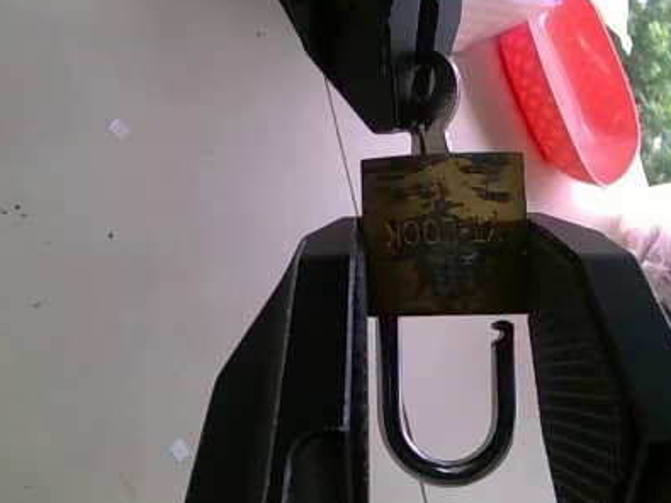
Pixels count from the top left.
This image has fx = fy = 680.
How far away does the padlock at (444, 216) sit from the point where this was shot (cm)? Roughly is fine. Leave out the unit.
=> 9
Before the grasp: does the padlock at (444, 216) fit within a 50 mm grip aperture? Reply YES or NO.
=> YES
